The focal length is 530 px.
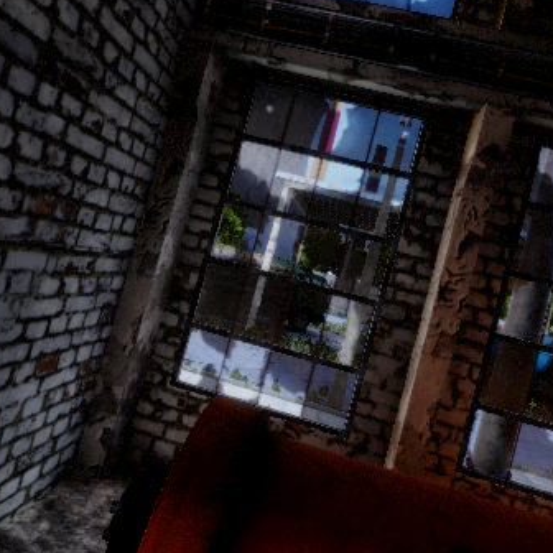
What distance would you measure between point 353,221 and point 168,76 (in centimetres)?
2929

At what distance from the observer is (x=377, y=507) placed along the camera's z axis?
4236 mm

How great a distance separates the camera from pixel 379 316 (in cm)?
804

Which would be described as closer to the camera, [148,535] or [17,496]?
[148,535]

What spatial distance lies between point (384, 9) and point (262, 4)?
172 centimetres

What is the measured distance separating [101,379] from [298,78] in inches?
215

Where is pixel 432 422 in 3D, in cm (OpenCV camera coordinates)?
(209, 192, 714)

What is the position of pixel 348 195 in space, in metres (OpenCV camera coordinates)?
(3.57, -4.12, 25.74)

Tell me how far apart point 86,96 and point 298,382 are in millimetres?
15112

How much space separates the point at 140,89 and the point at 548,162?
674cm

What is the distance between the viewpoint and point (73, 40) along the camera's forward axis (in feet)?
16.4

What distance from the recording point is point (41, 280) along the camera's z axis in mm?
5694

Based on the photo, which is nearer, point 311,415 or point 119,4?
point 119,4

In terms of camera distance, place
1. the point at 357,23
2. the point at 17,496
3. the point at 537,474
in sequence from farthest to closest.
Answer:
the point at 537,474 > the point at 357,23 > the point at 17,496

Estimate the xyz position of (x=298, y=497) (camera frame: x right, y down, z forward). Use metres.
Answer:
(0.18, 1.69, 4.20)

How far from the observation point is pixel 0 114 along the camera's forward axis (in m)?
4.39

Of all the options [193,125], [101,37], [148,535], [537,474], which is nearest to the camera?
[148,535]

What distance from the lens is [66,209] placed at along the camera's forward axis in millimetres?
5749

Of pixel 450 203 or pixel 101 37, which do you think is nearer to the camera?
pixel 101 37

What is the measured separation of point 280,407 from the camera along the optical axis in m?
15.5

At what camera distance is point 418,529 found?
13.5 feet

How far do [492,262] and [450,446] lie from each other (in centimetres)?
280

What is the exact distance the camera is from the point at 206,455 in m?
4.19
